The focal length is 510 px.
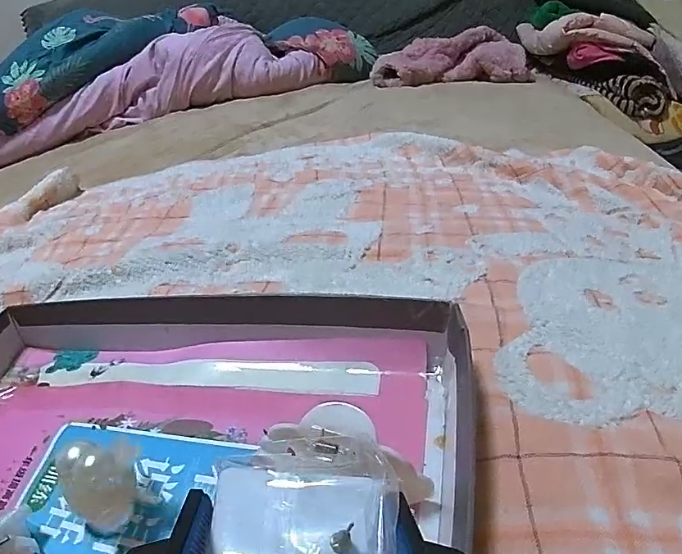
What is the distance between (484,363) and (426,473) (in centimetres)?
8.2

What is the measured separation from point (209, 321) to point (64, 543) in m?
0.149

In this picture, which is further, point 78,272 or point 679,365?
point 78,272

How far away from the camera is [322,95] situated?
1171mm

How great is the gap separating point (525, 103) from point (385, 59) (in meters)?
0.441

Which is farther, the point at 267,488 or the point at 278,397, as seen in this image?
the point at 278,397

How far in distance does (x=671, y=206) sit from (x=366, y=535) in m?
0.507

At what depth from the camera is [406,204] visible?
47.9 centimetres

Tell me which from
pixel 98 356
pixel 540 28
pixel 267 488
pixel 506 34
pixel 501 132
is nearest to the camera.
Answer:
pixel 267 488

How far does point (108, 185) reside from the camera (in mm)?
697

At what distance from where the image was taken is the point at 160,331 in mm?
291

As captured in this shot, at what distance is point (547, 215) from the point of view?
43.8cm

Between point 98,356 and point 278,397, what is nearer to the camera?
point 278,397

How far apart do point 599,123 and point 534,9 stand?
109.9 cm

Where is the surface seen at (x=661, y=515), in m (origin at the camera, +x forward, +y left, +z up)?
(0.160, -0.136, -0.088)

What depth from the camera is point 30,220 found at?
24.26 inches

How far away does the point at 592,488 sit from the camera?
0.179m

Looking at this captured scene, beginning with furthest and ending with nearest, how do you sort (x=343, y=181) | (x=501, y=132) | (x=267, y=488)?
(x=501, y=132) → (x=343, y=181) → (x=267, y=488)

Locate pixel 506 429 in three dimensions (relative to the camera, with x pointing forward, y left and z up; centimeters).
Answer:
(21.5, -7.7, -6.7)

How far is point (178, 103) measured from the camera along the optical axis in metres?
1.310

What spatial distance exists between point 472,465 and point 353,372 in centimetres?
10.9

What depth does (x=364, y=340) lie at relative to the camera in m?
0.267

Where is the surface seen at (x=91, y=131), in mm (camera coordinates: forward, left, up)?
(1321, 714, 464)
